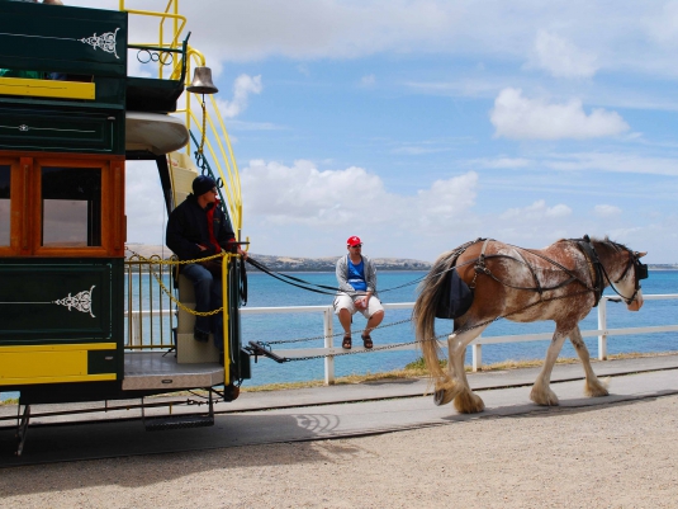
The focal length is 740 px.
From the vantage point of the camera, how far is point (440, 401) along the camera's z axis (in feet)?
27.1

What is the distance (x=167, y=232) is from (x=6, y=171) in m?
1.63

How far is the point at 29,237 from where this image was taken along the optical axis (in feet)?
19.4

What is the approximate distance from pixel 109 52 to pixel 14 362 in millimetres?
2636

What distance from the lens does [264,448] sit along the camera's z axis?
672cm

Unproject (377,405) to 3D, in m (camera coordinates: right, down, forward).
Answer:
(0.46, 1.82, 8.93)

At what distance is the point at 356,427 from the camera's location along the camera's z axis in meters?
7.64

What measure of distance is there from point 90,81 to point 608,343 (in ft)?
94.8

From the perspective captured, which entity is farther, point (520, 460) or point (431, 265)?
point (431, 265)

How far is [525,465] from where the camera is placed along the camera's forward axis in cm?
601

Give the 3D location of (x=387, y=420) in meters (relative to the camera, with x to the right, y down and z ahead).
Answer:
(0.52, 1.78, 7.97)

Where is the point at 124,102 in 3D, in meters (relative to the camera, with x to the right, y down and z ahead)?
(-1.81, -1.28, 6.24)

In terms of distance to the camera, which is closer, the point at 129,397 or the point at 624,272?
the point at 129,397

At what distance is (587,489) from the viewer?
210 inches

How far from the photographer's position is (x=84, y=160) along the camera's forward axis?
6.11 meters

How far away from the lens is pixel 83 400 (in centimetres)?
623

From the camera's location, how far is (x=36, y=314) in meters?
5.93

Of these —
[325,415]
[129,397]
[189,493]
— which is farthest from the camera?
[325,415]

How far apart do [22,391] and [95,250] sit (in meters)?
1.28

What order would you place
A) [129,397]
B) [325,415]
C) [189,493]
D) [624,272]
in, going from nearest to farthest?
[189,493]
[129,397]
[325,415]
[624,272]

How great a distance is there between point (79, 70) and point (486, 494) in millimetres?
4597

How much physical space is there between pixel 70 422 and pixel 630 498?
5.76 meters

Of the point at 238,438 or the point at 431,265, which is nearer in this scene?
the point at 238,438
